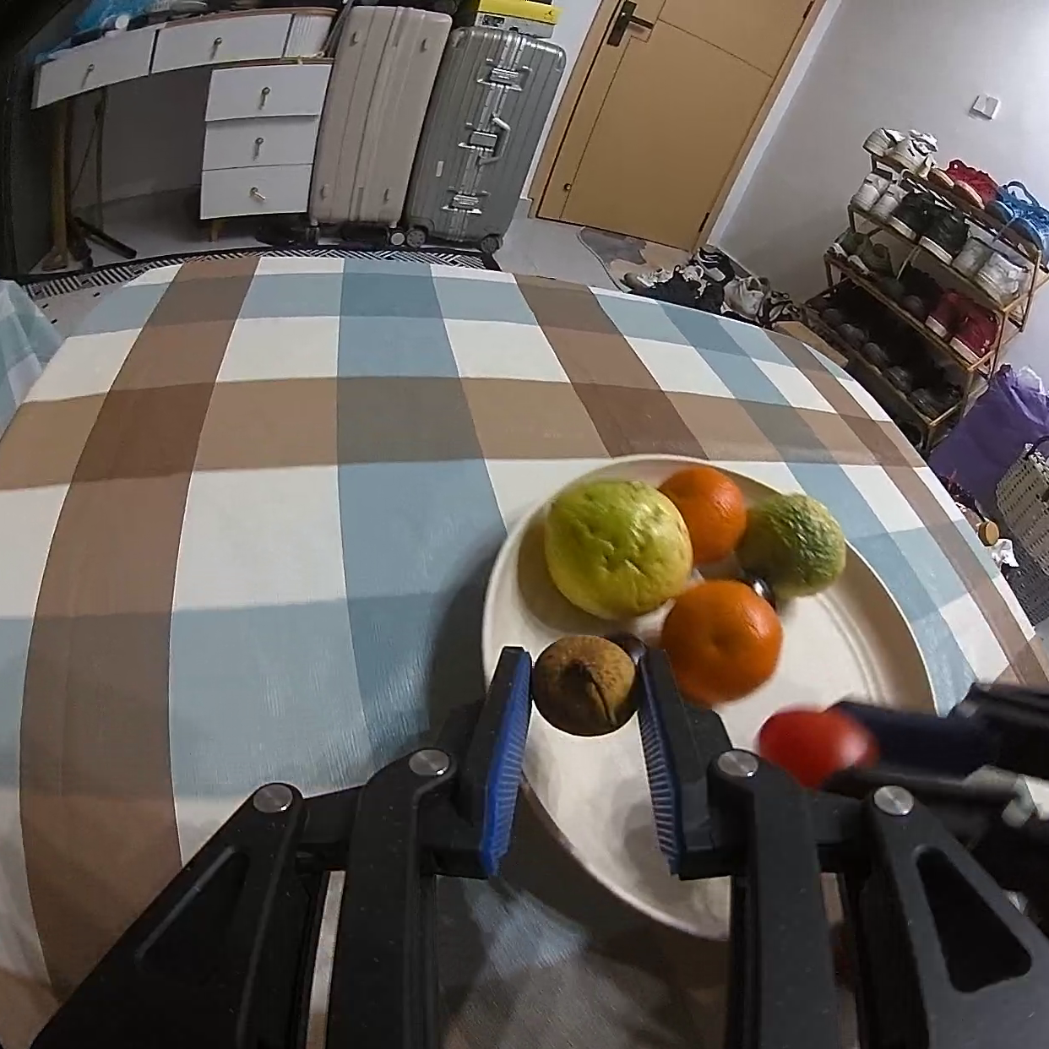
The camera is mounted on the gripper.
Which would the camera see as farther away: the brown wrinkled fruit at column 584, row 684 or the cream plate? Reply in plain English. The cream plate, I'd say.
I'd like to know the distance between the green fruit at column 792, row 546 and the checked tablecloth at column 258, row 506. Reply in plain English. My estimate is 212 millimeters.
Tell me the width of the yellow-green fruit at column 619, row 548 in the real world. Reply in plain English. 48 millimeters
